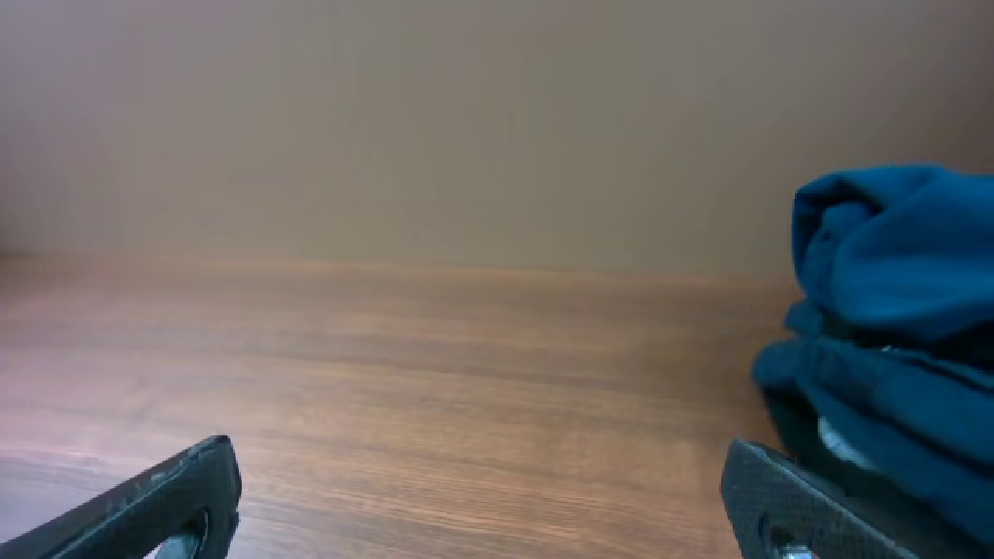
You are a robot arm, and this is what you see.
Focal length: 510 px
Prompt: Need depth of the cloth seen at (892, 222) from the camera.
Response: about 27.5 cm

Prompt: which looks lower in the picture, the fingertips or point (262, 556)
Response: point (262, 556)

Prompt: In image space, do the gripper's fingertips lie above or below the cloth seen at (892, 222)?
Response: below

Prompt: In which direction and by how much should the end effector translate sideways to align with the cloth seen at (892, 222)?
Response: right: 21.9 cm

